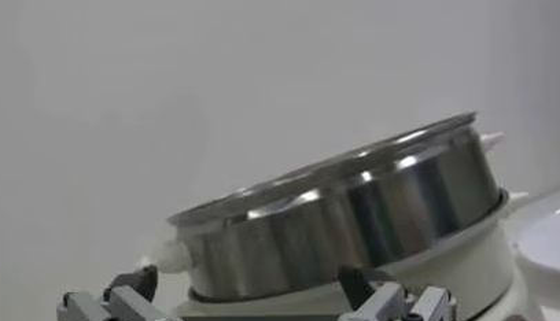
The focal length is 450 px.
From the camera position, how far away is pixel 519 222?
0.824 meters

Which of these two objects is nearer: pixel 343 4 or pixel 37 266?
pixel 37 266

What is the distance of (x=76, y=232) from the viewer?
67.7 cm

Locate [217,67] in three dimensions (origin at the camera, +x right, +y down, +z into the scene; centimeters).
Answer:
(-10.5, -15.2, 73.7)

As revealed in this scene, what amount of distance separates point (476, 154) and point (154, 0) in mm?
562

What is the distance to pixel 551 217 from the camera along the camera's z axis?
2.285 ft

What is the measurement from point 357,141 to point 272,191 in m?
0.519

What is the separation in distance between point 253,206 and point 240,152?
444 millimetres

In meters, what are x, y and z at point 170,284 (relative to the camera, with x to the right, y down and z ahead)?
(-0.177, 0.200, 0.708)

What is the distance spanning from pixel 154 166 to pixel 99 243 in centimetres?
15.0

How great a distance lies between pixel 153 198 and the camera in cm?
70.9

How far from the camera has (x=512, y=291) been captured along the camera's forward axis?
1.122ft

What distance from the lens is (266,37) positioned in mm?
760

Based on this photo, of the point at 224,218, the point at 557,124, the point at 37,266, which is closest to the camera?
the point at 224,218

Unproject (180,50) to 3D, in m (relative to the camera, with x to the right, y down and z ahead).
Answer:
(-0.163, -0.179, 0.720)

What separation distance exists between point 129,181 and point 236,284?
1.443 ft

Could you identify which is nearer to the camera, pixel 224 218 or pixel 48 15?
pixel 224 218

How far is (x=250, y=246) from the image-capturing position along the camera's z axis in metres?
0.309

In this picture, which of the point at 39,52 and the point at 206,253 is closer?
the point at 206,253

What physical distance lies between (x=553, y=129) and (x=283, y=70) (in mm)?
536

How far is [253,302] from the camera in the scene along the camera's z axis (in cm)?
31.0

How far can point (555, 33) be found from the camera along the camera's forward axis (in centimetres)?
91.4

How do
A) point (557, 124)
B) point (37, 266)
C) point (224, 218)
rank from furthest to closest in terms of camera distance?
1. point (557, 124)
2. point (37, 266)
3. point (224, 218)
